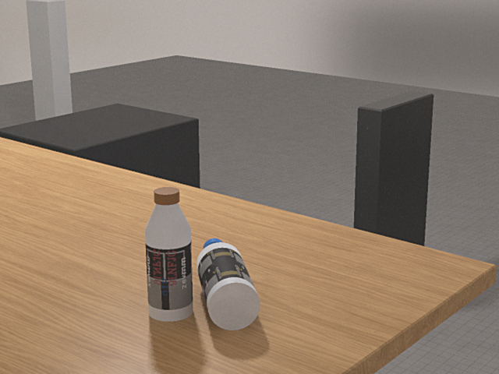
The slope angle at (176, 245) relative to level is 90°.
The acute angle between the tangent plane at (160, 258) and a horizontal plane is 90°.
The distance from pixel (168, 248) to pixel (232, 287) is 0.088 m.
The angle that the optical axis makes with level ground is 17°.
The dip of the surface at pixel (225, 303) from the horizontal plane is 90°.
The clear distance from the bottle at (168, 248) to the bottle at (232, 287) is 0.012 m.
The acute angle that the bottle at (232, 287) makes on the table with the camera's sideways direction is 80°.
